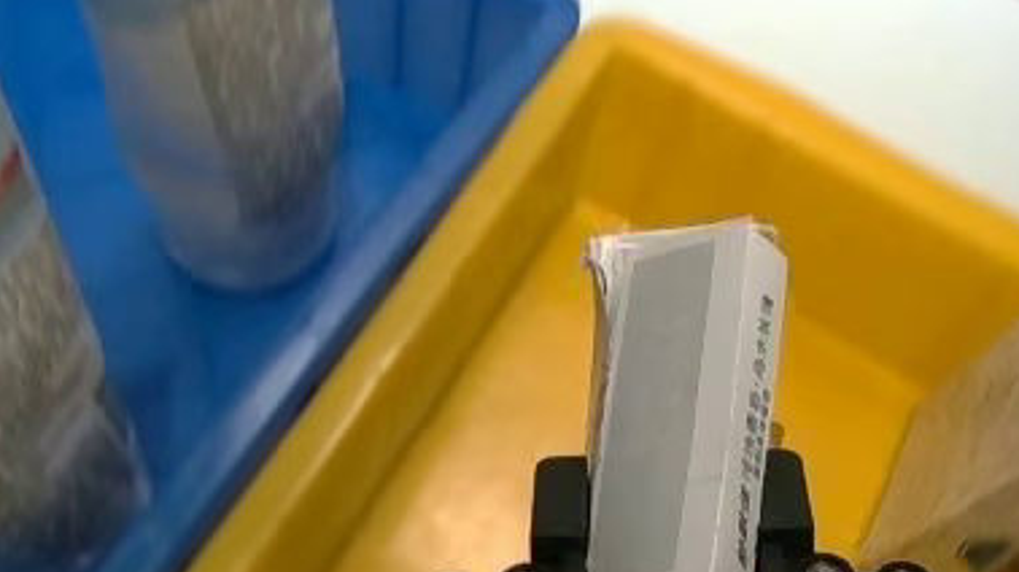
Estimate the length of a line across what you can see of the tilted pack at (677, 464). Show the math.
True span ≈ 2.8 cm
Edges: (589, 464), (764, 464)
Span in the image = 764 - 589 = 175 px
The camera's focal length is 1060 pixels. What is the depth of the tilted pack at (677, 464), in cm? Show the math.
Depth = focal length × true span / span in the image = 1060 × 2.8 / 175 = 17.0 cm
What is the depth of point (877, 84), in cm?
36.5
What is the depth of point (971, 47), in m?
0.38
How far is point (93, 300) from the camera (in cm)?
27.3
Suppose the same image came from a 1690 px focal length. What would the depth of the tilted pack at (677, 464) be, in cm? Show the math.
Depth = focal length × true span / span in the image = 1690 × 2.8 / 175 = 27.0 cm
